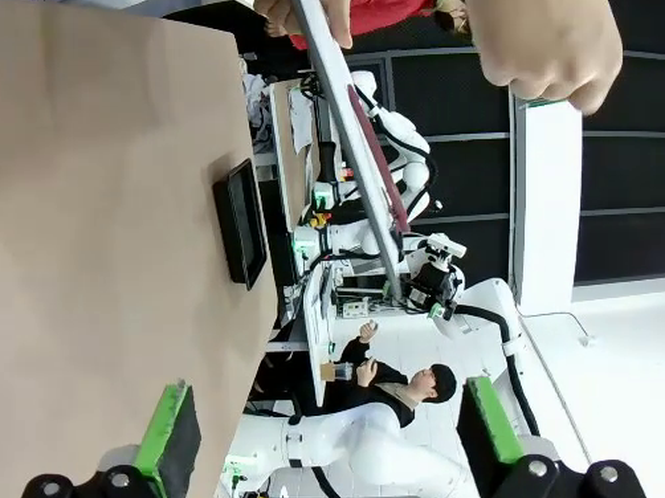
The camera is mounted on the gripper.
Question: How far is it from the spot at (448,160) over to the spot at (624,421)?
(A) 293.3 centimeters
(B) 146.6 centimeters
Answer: (A)

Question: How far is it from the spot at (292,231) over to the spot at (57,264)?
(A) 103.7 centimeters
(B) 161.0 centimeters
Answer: (B)

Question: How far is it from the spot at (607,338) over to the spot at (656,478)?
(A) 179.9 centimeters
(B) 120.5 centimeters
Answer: (A)

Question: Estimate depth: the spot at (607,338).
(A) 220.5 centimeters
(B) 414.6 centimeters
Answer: (B)

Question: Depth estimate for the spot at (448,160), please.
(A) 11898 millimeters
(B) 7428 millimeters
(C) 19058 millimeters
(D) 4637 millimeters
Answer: (D)

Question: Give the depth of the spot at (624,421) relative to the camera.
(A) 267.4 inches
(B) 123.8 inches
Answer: (B)

